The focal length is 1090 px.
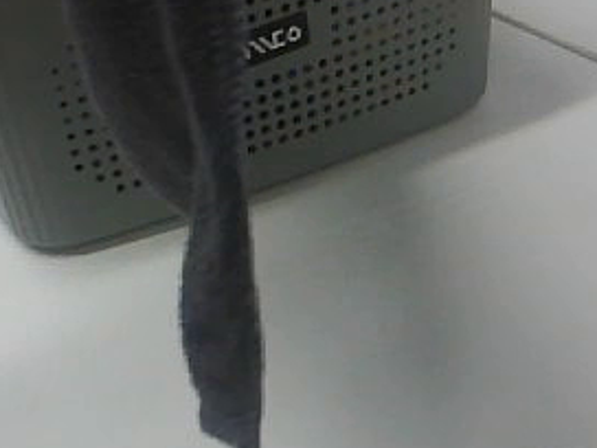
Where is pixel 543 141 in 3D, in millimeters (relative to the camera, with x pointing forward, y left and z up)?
(655, -143, 48)

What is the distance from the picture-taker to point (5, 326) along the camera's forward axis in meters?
0.578

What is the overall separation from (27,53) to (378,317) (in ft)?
0.722

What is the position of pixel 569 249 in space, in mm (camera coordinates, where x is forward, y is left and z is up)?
(574, -139, -13)

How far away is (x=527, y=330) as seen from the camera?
52.9 centimetres

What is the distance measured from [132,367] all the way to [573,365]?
0.210 metres

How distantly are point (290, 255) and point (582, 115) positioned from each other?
20.8 centimetres

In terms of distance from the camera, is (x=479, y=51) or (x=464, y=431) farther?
(x=479, y=51)

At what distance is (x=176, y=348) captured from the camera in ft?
1.796

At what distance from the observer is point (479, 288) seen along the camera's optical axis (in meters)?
0.557

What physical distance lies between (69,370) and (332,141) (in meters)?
0.204

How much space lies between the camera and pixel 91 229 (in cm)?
61.7

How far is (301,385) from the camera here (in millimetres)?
516

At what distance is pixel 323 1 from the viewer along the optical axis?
0.584m

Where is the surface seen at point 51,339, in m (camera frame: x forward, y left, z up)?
(0.565, 0.129, -0.060)

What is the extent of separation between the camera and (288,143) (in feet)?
2.048

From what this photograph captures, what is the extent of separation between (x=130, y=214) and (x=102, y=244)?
0.091 feet

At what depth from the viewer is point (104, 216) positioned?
24.14 inches

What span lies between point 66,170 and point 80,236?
46 millimetres
